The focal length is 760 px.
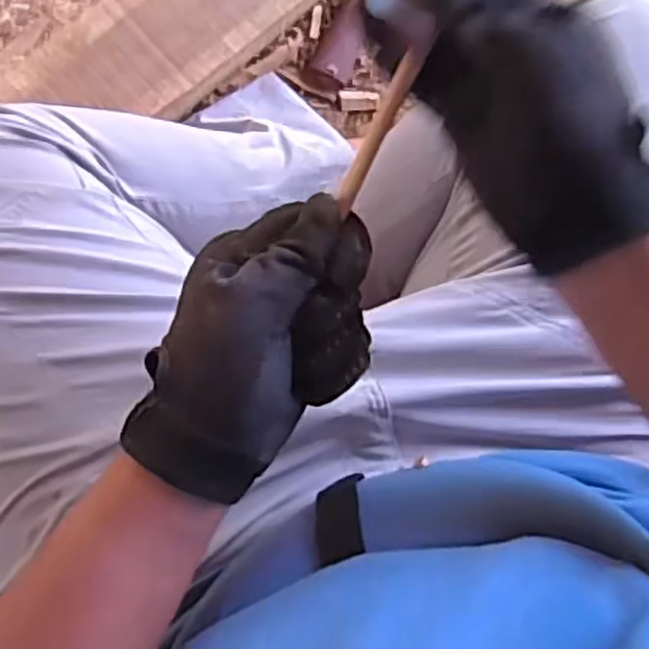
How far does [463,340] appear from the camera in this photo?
0.50 meters

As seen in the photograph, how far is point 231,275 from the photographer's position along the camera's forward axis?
1.118 feet

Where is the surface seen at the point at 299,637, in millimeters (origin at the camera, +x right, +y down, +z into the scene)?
(-9, 125, 337)

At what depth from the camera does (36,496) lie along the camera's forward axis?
49.8 centimetres

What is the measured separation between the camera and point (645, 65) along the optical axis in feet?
1.68

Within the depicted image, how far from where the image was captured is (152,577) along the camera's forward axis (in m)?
0.37

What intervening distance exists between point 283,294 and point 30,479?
24.5 centimetres

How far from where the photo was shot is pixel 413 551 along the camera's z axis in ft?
1.24

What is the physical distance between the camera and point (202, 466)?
1.168ft

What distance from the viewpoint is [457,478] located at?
1.373 feet

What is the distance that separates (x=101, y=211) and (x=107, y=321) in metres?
0.09

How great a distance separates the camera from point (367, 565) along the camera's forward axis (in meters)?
0.37

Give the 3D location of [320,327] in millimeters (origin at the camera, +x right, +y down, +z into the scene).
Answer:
(-1, -1, 359)

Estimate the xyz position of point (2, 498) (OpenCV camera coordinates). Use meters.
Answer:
(-0.194, 0.101, 0.498)

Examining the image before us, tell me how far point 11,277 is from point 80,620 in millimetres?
235

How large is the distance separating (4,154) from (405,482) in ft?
1.14
